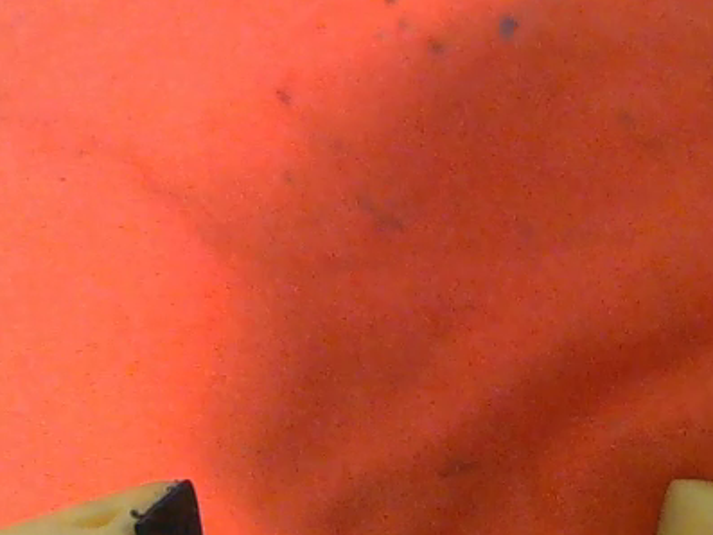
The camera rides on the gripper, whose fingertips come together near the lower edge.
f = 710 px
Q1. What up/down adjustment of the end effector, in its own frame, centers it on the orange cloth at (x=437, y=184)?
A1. up 1.4 inches

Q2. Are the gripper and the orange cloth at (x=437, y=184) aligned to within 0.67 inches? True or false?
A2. false

